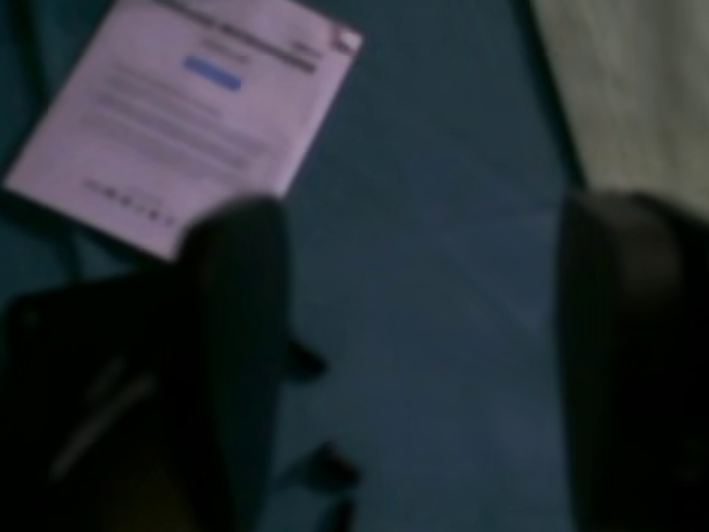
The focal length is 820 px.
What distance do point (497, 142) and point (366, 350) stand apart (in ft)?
0.26

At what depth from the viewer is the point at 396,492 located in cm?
23.5

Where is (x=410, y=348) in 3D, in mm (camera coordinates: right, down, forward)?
(17, 25, 245)

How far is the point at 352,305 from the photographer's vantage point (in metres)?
0.25

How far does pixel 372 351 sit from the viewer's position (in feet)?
0.80

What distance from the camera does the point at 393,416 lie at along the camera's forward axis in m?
0.24

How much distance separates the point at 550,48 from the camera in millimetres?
271

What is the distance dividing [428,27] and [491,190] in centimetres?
5.8

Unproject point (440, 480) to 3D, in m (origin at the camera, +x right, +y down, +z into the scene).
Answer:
(0.026, 0.063, 0.236)

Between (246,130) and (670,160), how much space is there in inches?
5.40

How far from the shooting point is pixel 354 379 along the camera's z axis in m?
0.24

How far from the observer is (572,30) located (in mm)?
273

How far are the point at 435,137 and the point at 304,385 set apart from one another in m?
0.09

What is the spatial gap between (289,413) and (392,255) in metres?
0.06

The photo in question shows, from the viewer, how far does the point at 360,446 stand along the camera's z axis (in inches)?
9.34

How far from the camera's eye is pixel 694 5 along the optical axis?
0.28 metres

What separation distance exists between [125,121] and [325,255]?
7.0 cm

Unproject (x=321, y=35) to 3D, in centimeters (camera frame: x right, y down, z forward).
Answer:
(-0.9, -7.2, 26.6)
